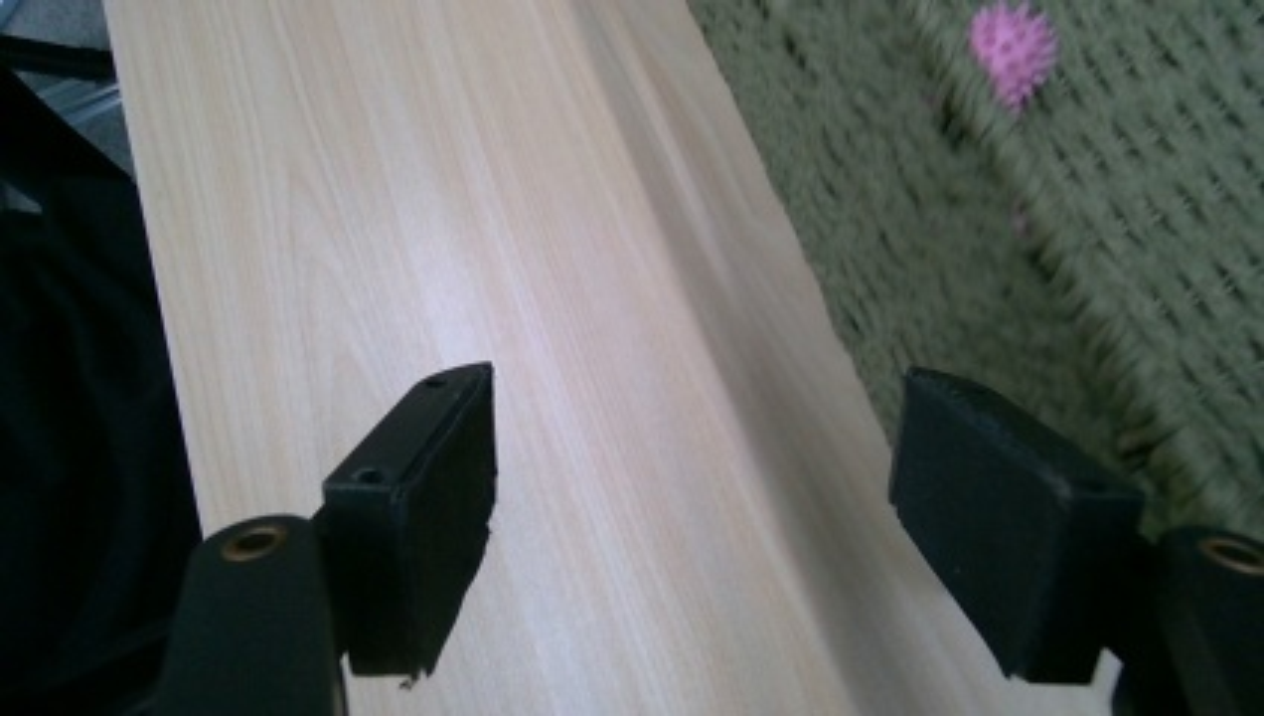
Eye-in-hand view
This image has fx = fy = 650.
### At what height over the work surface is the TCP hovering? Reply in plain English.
The tips are 4.1 in up.

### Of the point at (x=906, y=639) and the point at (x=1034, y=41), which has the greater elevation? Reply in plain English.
The point at (x=1034, y=41) is higher.

